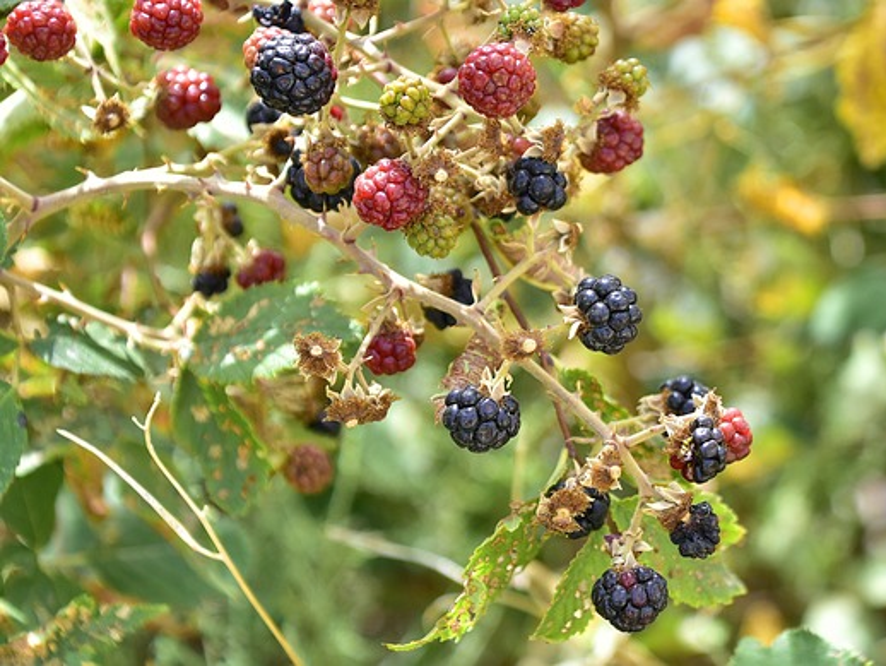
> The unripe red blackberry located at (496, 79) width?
Approx. 14 mm
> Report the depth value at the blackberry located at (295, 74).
Approx. 375 mm
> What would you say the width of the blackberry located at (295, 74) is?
Approx. 15 mm
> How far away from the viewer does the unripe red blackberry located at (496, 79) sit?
Approx. 379 mm
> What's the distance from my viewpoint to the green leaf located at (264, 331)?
Approx. 422 mm
